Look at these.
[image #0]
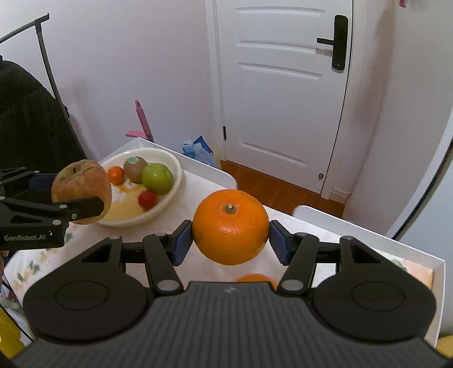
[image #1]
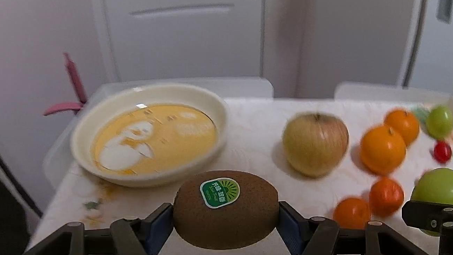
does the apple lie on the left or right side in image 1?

right

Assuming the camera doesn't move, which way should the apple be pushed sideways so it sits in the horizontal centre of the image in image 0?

right

